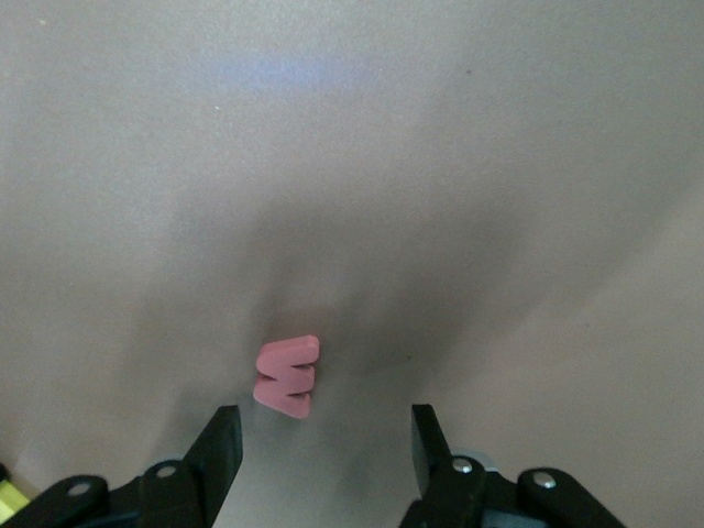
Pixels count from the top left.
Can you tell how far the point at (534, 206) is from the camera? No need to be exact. The point at (534, 206) has a depth from the camera of 16 cm.
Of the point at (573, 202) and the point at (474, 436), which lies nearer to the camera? Of the point at (573, 202) and the point at (474, 436), the shallower in depth is the point at (573, 202).
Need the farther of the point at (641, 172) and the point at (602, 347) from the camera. For the point at (641, 172) versus the point at (602, 347), the deeper object is the point at (602, 347).
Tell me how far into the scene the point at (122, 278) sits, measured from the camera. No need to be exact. The point at (122, 278) has a depth from the camera of 16 cm.
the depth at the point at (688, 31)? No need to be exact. The point at (688, 31) is at a depth of 14 cm.
